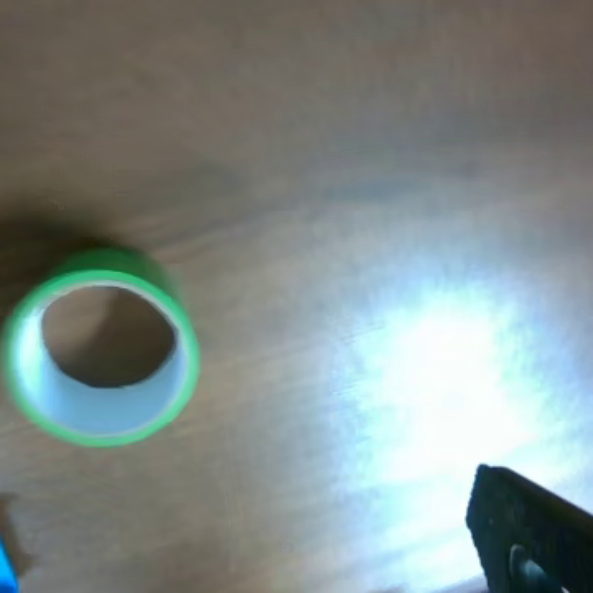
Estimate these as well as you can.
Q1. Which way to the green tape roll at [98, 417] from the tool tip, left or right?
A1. left

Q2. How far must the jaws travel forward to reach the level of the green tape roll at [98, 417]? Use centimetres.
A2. Roughly 15.6cm.

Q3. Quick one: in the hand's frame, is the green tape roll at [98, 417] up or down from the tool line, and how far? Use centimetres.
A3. 10.4cm down.

